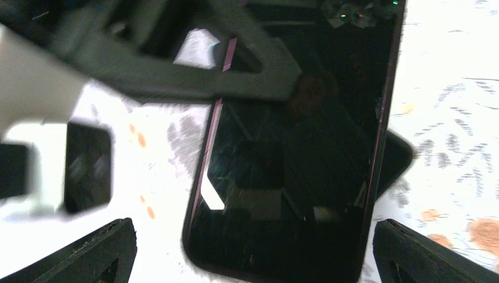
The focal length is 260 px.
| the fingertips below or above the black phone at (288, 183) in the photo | below |
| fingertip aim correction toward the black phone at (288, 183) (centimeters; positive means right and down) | (1.4, -1.0) |
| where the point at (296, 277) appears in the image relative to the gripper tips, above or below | below |
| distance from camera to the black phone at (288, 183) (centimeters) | 10.7 |
